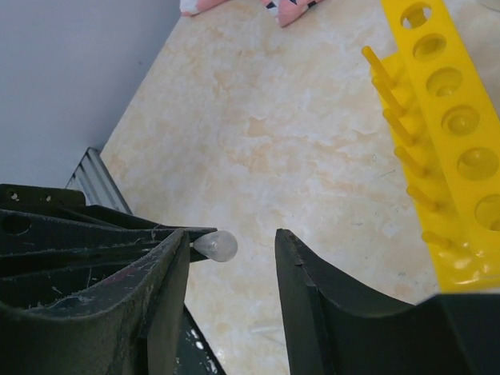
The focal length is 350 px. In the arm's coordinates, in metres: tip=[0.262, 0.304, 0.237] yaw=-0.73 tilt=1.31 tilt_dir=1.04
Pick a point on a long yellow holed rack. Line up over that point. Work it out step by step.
Long yellow holed rack: at (486, 234)
Where the gripper would land: (385, 280)
Offset right in the image ≈ 0.086 m
Offset up in the image ≈ 0.012 m
Image right, in the arm's axes = (cos(yaw), sin(yaw)) = (cos(-0.73), sin(-0.73)) = (0.745, -0.667)
Image up, in the arm's axes = (-sin(yaw), cos(yaw)) = (0.667, 0.745)
Move = offset right × image right + offset up × image up = 0.086 × (0.745, -0.667) + 0.012 × (0.667, 0.745) = (0.072, -0.048) m
Goal = tip + move = (0.262, 0.304) + (0.072, -0.048) = (0.334, 0.256) m
Length of the move = √(0.072² + (-0.048)²) = 0.087 m
Lined up before moving (within 0.02 m)? 0.087 ≥ 0.02, so no
